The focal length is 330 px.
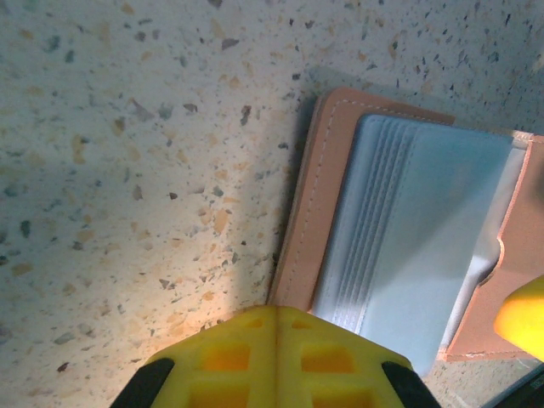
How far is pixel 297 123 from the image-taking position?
79mm

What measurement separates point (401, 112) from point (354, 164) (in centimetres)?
2.1

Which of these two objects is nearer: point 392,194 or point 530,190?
point 392,194

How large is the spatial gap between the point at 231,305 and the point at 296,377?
33 mm

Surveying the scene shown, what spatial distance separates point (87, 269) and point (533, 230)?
165 mm

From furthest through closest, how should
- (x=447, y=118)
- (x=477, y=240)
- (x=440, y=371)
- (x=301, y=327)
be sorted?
(x=440, y=371) → (x=477, y=240) → (x=447, y=118) → (x=301, y=327)

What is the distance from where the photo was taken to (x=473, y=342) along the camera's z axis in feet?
0.50

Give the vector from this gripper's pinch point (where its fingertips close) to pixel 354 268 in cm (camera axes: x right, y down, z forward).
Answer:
(2.2, -1.6, 0.0)

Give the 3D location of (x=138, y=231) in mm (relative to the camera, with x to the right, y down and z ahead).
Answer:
(-27, 6, 67)

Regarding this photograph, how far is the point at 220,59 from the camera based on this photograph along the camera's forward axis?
0.213 ft

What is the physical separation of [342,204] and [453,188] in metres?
0.04

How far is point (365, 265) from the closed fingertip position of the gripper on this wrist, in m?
0.03

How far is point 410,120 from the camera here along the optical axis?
0.09 metres

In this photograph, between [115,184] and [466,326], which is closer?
[115,184]

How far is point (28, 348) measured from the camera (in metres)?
0.06

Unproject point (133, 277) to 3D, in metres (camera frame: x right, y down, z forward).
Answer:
(-0.029, 0.016, 0.070)

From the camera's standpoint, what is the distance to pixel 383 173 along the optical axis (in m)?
0.09

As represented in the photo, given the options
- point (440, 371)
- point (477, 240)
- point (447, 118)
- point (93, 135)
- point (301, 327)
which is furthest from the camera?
point (440, 371)

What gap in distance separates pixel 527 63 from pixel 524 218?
61mm

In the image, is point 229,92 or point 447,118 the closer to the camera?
point 229,92

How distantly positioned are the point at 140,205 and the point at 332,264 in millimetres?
52

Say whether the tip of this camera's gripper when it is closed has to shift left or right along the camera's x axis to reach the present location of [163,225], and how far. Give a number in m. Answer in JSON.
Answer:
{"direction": "left", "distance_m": 0.024}

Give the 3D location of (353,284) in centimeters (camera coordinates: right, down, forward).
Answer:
(2.3, 2.3, 9.5)

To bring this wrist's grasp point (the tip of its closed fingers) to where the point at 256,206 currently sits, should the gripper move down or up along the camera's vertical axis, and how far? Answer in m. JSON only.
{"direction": "up", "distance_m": 0.034}

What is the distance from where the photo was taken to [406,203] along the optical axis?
9.2 cm

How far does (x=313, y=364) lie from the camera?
0.07 meters

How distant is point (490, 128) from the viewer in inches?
5.10
